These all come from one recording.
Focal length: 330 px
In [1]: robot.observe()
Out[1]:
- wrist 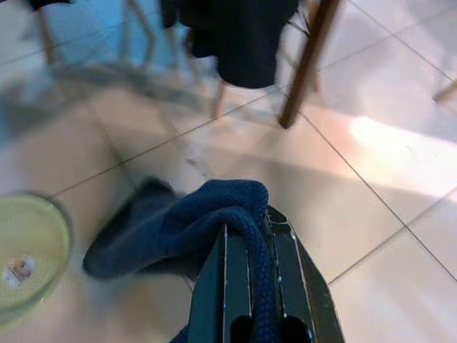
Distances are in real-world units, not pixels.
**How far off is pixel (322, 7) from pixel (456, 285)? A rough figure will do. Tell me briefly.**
Roughly 739 mm in a straight line.

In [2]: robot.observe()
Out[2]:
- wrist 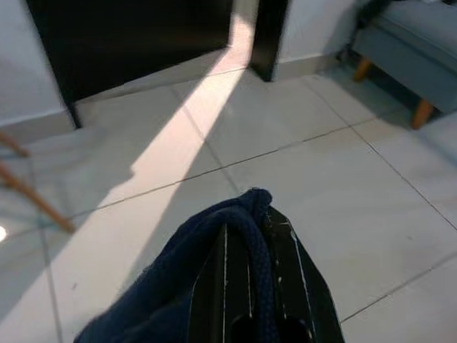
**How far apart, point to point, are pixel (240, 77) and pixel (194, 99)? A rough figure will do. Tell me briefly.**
About 252 mm, straight-line.

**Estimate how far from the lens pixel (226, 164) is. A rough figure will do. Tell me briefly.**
Roughly 1068 mm.

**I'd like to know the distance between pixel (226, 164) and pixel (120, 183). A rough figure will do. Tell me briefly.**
About 333 mm, straight-line.

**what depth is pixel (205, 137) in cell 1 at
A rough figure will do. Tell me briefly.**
970 mm.

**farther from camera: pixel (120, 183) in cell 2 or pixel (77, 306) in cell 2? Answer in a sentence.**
I'd go with pixel (120, 183) in cell 2.

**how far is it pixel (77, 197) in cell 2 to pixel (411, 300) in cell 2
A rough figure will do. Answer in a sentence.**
I get 953 mm.

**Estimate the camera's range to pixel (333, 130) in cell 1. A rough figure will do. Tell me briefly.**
About 1010 mm.

